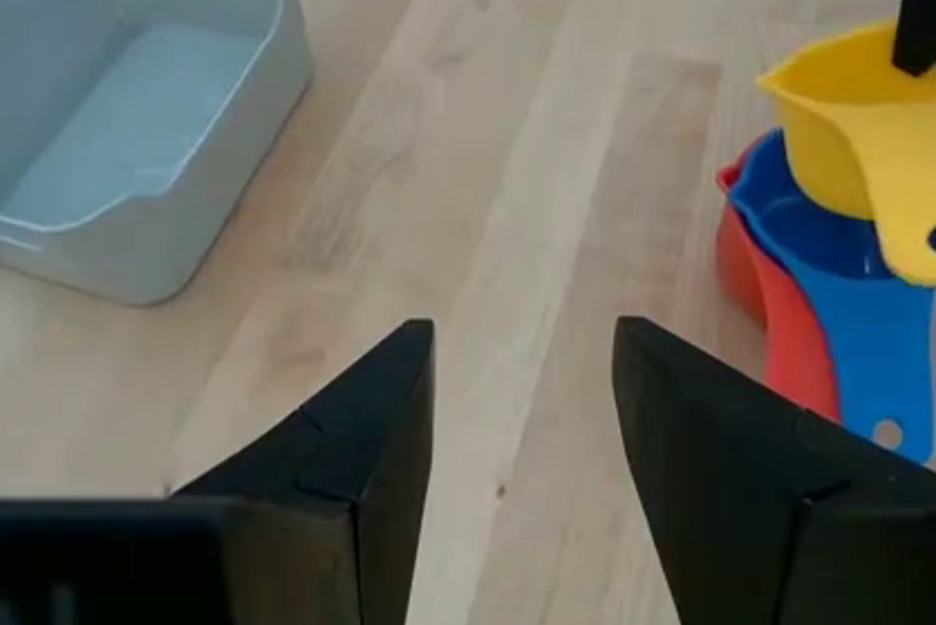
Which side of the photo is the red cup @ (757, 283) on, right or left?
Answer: Right.
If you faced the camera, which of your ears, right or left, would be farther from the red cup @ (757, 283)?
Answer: Right.
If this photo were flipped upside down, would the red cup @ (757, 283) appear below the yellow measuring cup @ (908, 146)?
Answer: No.
